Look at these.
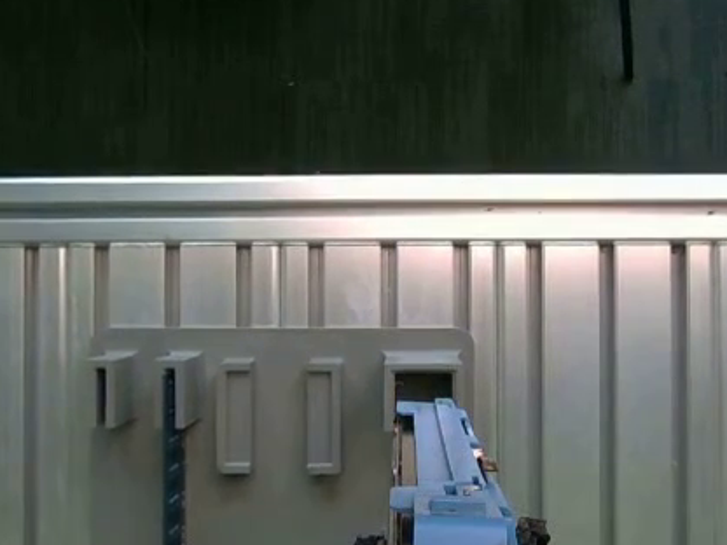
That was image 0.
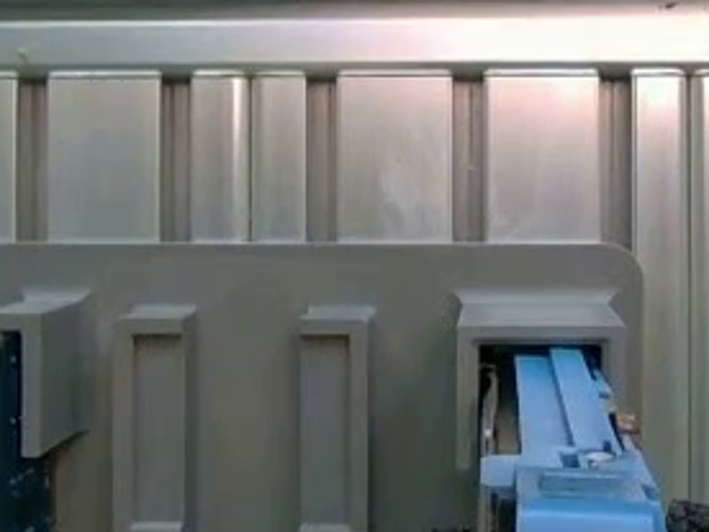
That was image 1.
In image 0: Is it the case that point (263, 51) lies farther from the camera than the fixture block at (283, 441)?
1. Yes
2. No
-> 1
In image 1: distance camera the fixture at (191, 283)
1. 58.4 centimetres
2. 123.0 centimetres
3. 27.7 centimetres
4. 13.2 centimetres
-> 3
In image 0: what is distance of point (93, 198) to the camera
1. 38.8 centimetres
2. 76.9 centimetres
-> 1
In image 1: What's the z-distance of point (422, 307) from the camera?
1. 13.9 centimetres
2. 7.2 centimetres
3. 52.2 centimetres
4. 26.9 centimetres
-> 4
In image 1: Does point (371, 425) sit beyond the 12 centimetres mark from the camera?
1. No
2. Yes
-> 2
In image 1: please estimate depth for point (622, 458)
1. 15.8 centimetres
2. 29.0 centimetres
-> 1
